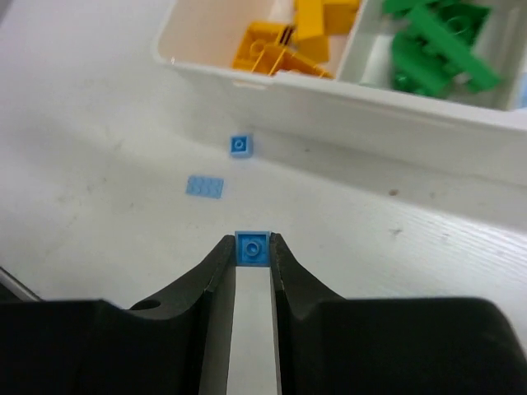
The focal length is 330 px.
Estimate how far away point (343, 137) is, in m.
0.210
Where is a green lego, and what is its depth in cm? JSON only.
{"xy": [443, 45], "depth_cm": 17.9}
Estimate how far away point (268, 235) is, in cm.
14.5
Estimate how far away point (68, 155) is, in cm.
32.8
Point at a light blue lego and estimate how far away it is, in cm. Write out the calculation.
Location: (251, 243)
Opposite edges: (252, 231), (252, 266)
Apparent size = 266 - 231 = 35 px
Physical size ≈ 1.6 cm
Distance from the camera = focal length * physical size / apparent size = 330 * 1.6 / 35 = 15.1 cm
